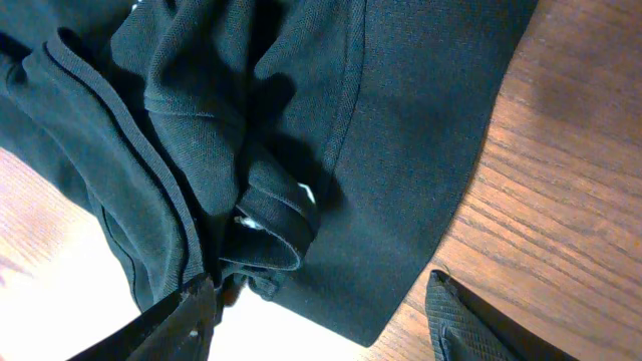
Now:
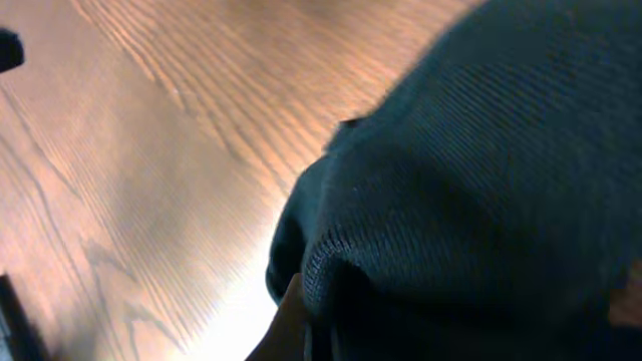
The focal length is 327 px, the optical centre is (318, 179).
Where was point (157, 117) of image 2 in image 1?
out of view
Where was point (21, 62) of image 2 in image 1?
moved
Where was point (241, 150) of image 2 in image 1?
out of view
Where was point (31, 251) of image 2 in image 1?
out of view
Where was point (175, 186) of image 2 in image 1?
out of view
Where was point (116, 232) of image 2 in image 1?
out of view
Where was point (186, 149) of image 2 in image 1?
out of view
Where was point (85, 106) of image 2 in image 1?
out of view
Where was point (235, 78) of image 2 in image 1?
out of view
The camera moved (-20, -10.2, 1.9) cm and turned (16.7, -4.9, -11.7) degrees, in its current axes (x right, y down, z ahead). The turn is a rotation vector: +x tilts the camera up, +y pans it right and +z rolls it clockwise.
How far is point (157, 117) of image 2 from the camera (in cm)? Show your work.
Same point in image 1: out of view, so can't triangulate
Depth by eye: about 35.3 cm
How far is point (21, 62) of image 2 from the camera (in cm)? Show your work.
Same point in image 1: it moved, so can't triangulate
Depth by eye: about 15.3 cm
